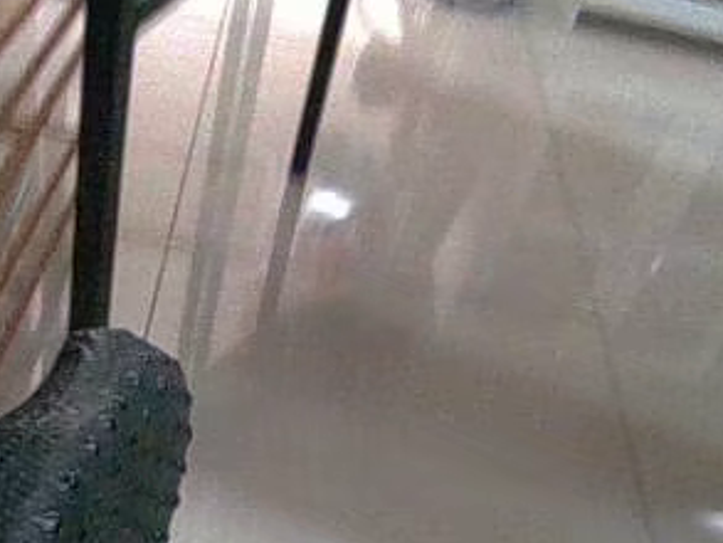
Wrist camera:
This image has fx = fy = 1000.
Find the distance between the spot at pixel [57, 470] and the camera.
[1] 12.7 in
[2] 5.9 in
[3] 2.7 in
[3]

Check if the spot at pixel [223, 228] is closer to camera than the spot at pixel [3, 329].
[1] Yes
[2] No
[2]

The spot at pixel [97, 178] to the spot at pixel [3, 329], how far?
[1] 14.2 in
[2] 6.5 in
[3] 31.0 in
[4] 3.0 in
[1]

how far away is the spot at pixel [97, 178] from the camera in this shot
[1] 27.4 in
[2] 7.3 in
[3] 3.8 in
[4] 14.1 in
[1]

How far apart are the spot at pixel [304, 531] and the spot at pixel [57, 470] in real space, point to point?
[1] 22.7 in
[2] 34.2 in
[2]

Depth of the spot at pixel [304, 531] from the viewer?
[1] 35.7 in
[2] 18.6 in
[1]

